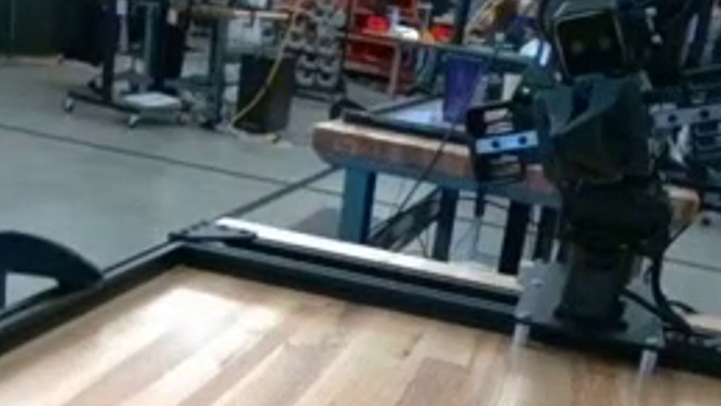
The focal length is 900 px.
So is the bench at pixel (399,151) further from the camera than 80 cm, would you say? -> yes
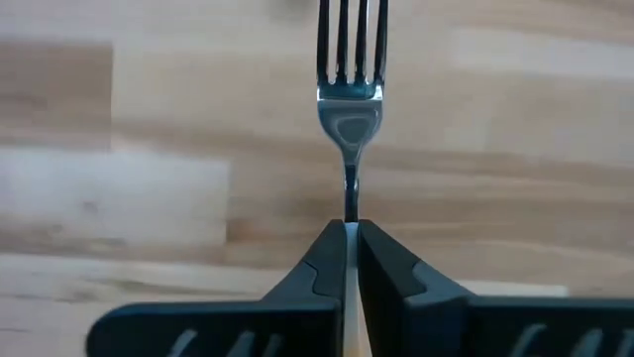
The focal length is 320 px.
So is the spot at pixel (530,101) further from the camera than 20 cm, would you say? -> no
